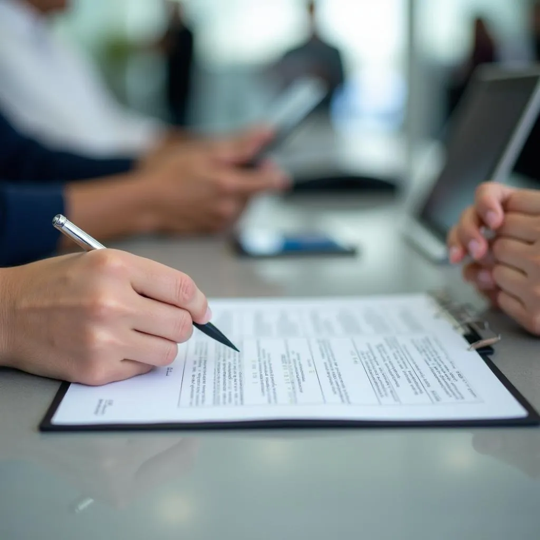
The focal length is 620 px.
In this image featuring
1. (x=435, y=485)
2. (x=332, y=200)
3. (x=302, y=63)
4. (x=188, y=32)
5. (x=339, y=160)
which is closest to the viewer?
(x=435, y=485)

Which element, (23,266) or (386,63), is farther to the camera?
(386,63)

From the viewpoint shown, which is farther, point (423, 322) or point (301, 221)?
point (301, 221)

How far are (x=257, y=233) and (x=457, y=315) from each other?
1.77ft

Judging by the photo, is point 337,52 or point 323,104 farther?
point 337,52

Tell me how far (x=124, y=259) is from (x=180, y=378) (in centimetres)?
10

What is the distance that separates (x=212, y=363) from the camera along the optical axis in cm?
52

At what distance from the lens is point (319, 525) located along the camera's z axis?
328 mm

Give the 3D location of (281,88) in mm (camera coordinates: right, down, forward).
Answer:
(48, -730, 2480)

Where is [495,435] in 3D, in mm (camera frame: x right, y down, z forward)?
(149, 109, 407)

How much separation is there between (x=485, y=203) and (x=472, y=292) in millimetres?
164

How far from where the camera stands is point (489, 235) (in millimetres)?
667

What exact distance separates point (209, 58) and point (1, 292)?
5.14 meters

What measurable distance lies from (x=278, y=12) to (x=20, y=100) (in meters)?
3.49

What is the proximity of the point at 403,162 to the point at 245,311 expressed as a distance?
3.68 feet

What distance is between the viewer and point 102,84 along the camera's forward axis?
511 cm

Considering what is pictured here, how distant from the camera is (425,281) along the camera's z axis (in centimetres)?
79

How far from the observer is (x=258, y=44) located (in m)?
5.15

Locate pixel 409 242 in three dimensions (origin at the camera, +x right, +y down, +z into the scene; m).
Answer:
(0.23, -0.05, 1.02)

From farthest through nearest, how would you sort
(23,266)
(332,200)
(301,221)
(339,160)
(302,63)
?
(302,63) → (339,160) → (332,200) → (301,221) → (23,266)

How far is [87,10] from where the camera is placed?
5.19m

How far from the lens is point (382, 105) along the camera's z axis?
2.83 meters

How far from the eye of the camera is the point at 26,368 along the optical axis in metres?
0.50
